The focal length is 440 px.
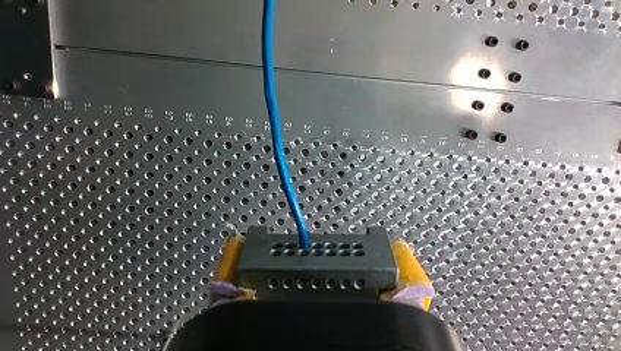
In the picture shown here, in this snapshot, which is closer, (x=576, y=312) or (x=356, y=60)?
(x=356, y=60)

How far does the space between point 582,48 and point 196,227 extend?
42.8 centimetres

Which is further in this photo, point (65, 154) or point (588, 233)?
point (588, 233)

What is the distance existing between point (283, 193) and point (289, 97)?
102mm

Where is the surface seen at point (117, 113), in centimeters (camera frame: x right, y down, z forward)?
(-19.4, -7.4, 44.1)

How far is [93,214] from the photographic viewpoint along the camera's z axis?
474mm

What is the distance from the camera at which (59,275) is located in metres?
0.497

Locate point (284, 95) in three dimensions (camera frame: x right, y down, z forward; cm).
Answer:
(-2.7, -9.1, 43.7)

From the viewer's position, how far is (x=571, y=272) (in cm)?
50.3

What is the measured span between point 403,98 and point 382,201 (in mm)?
109

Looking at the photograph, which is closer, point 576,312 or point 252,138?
point 252,138

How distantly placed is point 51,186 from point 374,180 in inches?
13.35

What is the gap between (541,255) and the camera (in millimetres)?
495

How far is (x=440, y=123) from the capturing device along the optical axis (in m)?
0.447

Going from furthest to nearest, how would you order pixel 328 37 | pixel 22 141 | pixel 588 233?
pixel 588 233, pixel 22 141, pixel 328 37

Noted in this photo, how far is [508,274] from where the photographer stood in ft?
1.650

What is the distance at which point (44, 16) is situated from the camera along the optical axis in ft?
1.341

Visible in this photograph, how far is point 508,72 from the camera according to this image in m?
0.432

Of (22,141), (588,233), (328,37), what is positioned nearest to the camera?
(328,37)

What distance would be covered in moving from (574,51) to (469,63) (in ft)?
0.333

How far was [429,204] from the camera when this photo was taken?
0.475 meters

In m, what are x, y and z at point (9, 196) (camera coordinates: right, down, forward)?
(-0.320, 0.009, 0.467)

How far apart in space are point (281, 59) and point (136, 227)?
23.8cm
